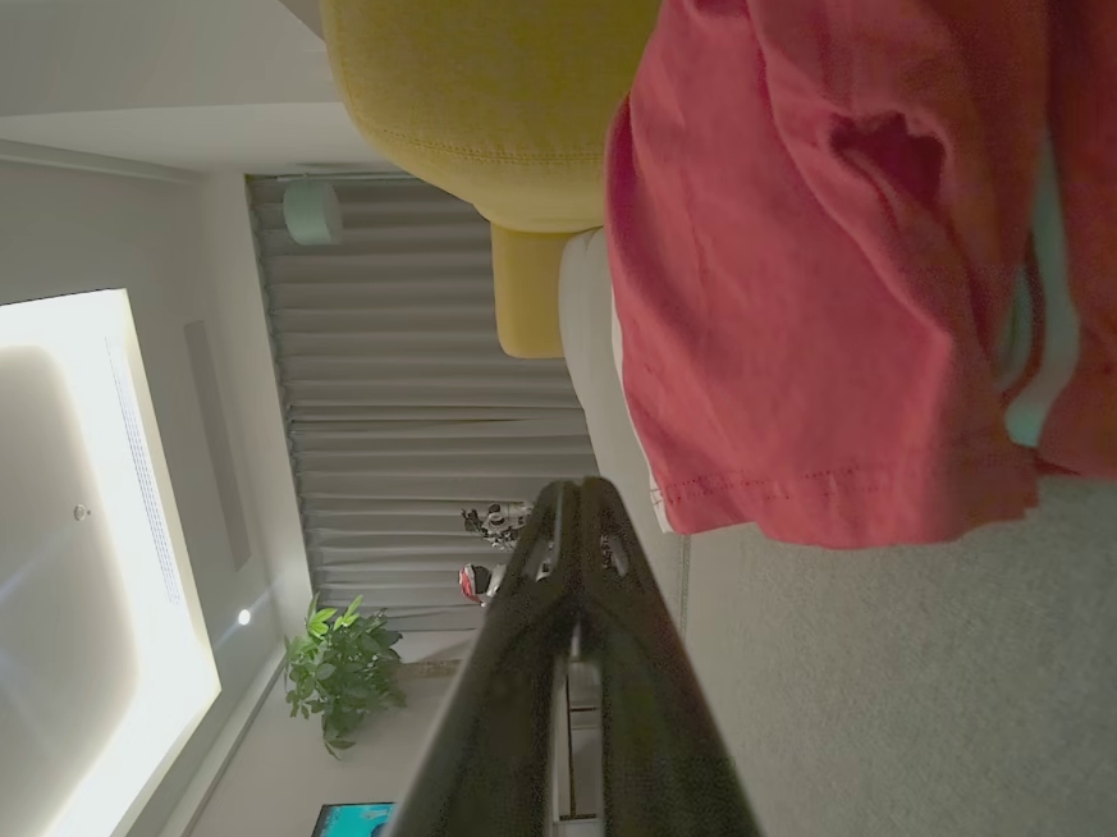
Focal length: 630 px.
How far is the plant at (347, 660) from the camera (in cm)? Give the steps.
Real span ≈ 70.8 cm
Edges: (290, 705), (388, 630)
Span in pixels = √((388 - 290)² + (705 - 630)²) = 123 px
Depth = focal length × real span / span in pixels = 630 × 70.8 / 123 = 362.6 cm
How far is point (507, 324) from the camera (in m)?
3.07
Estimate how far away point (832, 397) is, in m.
0.15
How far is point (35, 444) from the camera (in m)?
2.36
